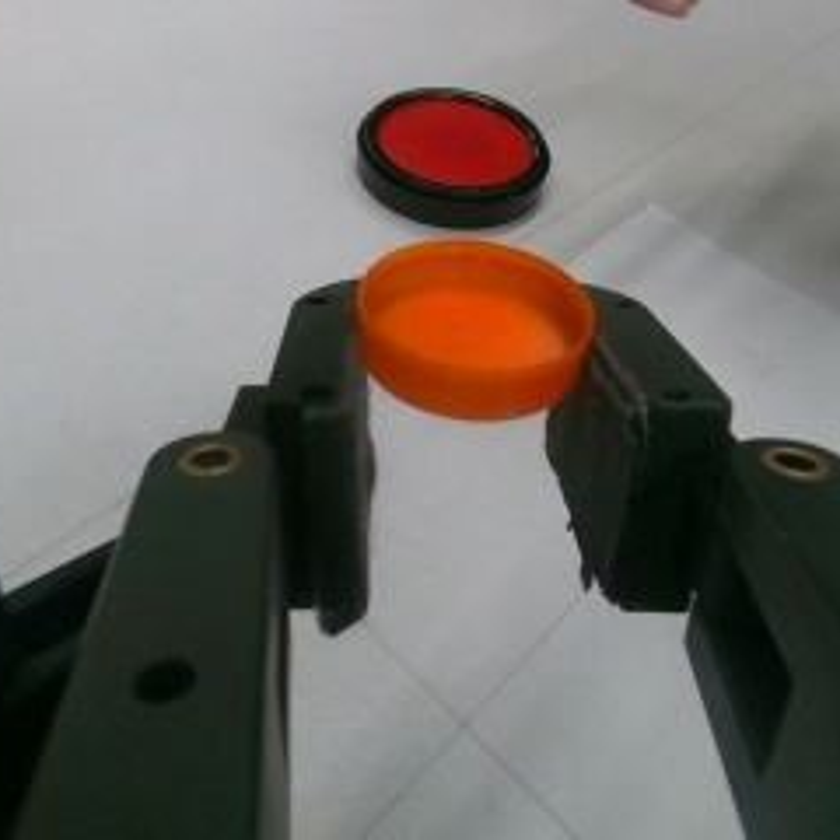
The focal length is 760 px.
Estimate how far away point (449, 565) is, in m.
0.182
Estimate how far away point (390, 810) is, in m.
0.148
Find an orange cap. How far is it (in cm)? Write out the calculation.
Location: (474, 327)
Endpoints: (362, 332), (593, 332)
Size in the image = 593 - 362 = 231 px
Real size: about 3.1 cm
Depth = focal length * real size / size in the image = 760 * 3.1 / 231 = 10.2 cm
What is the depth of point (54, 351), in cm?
20.8
